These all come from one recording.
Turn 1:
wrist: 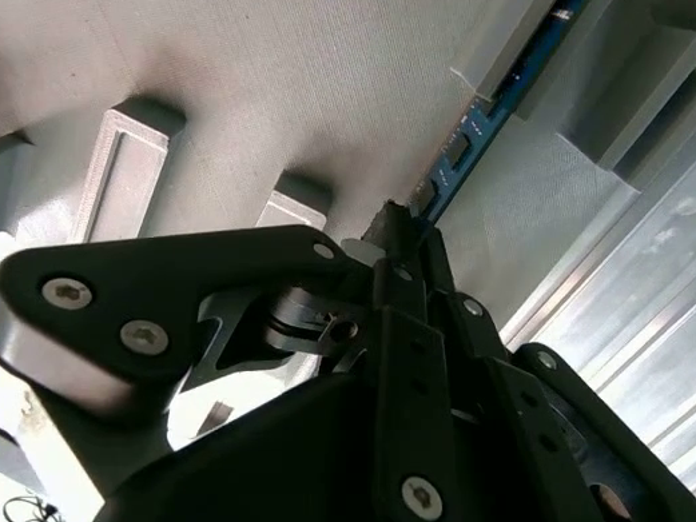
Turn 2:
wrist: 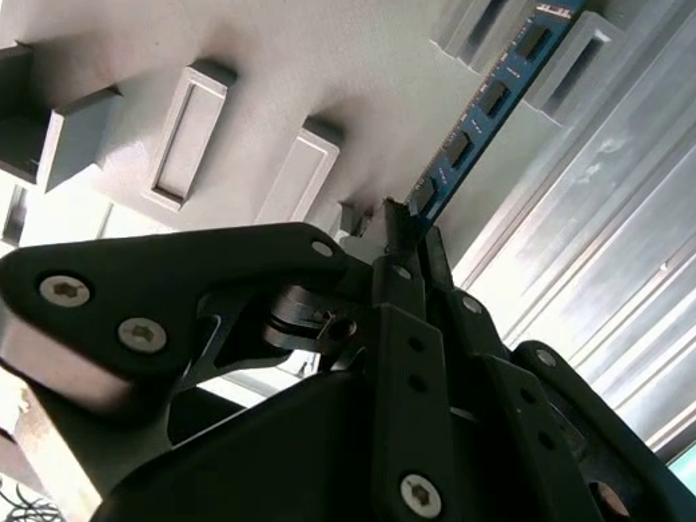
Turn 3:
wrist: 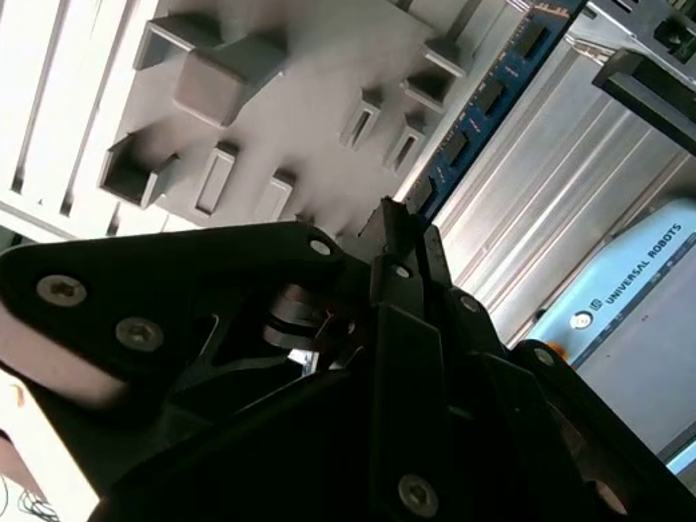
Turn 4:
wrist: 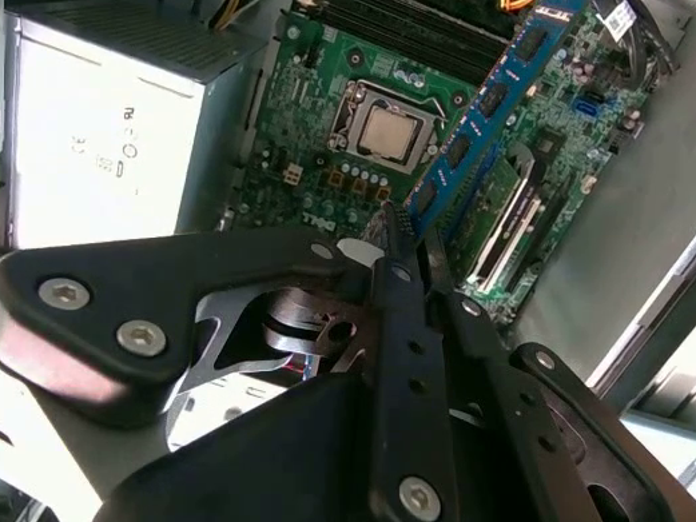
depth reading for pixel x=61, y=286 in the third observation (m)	0.08
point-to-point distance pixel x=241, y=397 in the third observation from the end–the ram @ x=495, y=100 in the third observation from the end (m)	0.21
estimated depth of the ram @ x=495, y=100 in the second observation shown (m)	0.16
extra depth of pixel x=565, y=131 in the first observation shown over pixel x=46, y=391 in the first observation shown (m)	0.08
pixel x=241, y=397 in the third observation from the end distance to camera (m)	0.30
